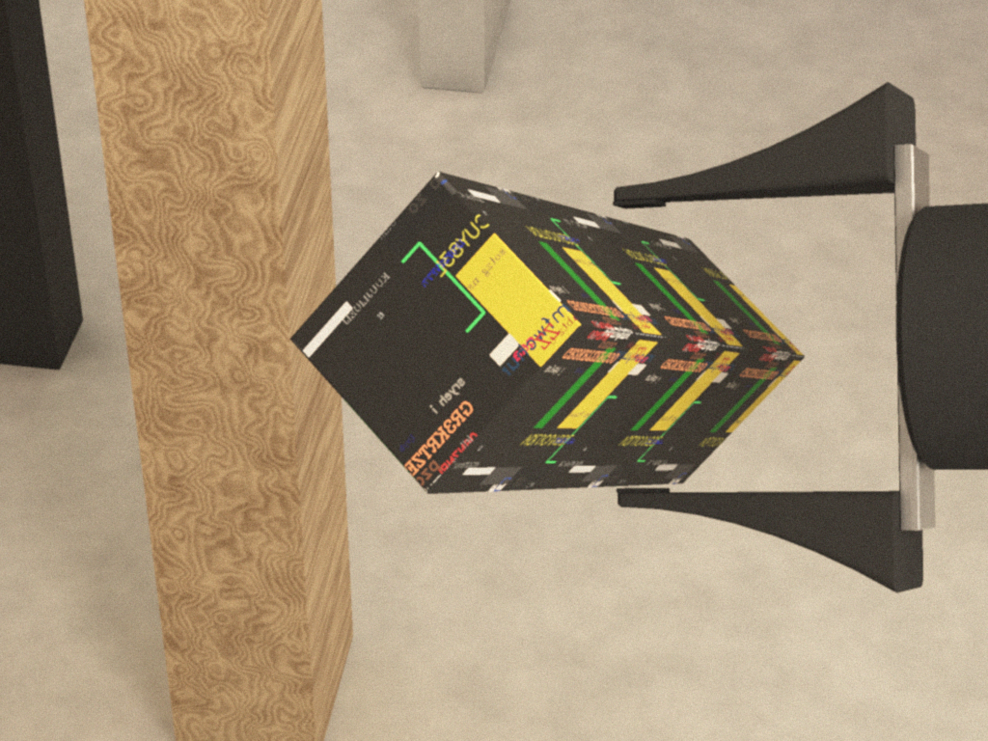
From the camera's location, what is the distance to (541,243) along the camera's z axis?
2.193 ft

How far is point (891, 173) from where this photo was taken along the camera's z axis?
695mm

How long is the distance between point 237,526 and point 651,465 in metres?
1.081

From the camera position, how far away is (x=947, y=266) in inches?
26.24

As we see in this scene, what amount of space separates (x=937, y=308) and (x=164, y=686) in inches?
59.58

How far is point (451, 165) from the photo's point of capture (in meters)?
2.720

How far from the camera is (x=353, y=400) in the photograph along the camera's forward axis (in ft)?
2.142

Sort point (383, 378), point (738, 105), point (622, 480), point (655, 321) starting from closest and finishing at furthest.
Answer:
point (383, 378), point (655, 321), point (622, 480), point (738, 105)

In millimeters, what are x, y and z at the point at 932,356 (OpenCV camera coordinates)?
(125, -4, 663)

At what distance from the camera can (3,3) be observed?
2.143 m

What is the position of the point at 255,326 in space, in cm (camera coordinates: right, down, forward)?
(-17.5, -3.2, 170.8)

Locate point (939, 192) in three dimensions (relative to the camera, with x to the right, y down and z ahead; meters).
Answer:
(0.513, -0.205, 2.681)

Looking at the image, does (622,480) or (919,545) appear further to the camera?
(622,480)

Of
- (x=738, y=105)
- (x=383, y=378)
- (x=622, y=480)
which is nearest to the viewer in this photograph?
(x=383, y=378)

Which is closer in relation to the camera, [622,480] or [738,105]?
[622,480]

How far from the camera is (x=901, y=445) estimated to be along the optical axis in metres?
0.694

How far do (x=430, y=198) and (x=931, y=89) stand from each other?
229.3 cm

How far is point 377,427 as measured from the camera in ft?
2.131

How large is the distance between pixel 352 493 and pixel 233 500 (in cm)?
46.3

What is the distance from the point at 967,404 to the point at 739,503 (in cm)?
8.3

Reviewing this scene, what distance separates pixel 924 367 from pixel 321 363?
0.564 ft

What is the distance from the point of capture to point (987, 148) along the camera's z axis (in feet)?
9.029
